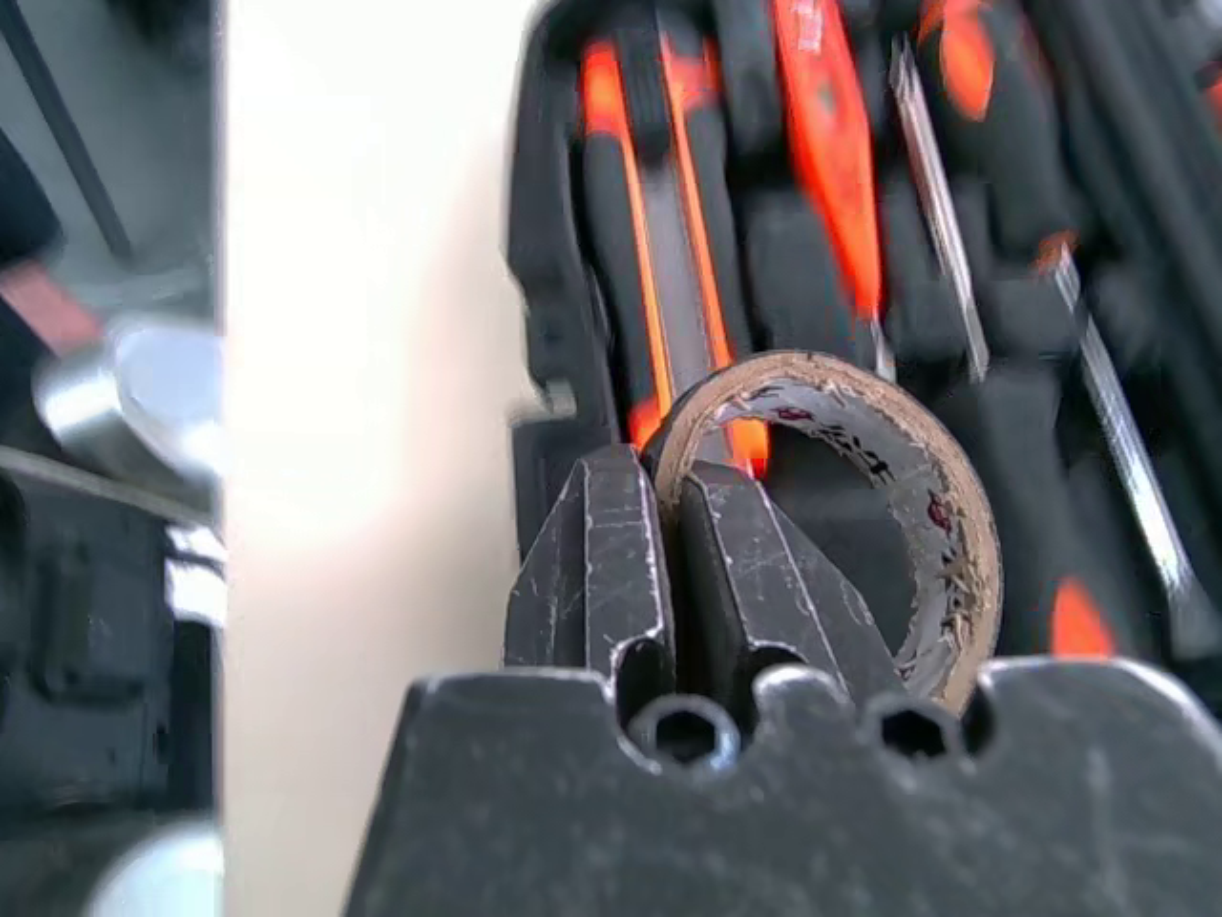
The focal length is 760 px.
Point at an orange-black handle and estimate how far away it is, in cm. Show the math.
Location: (659, 220)
Edge pixels: (590, 238), (733, 220)
Size in the image = √((733 − 590)² + (238 − 220)²) = 144 px
Physical size ≈ 3.4 cm
Distance = focal length × physical size ÷ size in the image = 760 × 3.4 ÷ 144 = 17.9 cm
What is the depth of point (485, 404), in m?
0.192
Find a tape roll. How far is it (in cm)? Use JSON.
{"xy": [812, 392], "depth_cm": 10.5}
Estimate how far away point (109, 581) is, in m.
0.321
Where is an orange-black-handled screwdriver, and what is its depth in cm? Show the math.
Location: (825, 106)
Edge pixels: (806, 192), (873, 183)
Size in the image = √((873 − 806)² + (192 − 183)²) = 68 px
Physical size ≈ 1.5 cm
Distance = focal length × physical size ÷ size in the image = 760 × 1.5 ÷ 68 = 16.8 cm
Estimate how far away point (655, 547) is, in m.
0.071
